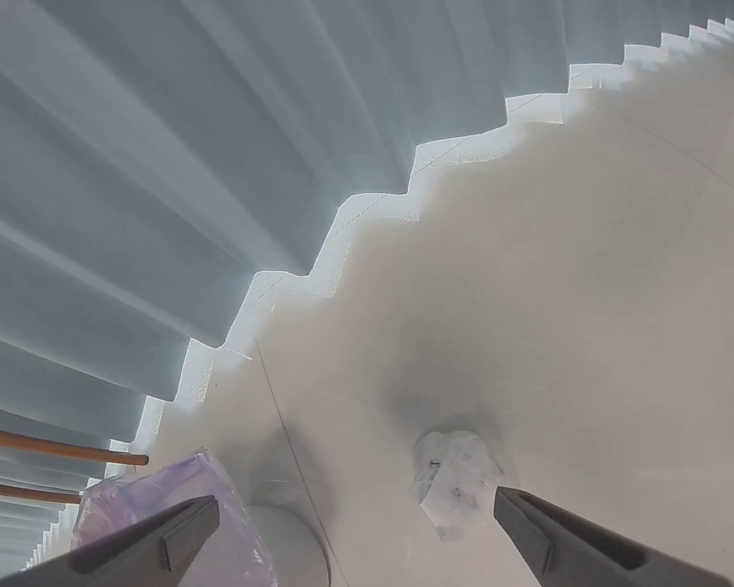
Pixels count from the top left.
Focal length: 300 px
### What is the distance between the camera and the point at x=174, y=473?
The camera is 19.2 centimeters from the point at x=174, y=473.

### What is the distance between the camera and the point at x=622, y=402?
The camera is 24.1 centimeters from the point at x=622, y=402.

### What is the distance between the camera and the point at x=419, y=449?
The camera is 30.4 centimeters from the point at x=419, y=449.

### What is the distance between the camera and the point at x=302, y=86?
The camera is 36.9 centimeters from the point at x=302, y=86.

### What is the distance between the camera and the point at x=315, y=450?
The camera is 36.4 centimeters from the point at x=315, y=450.

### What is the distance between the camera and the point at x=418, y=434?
The camera is 32.1 centimeters from the point at x=418, y=434.

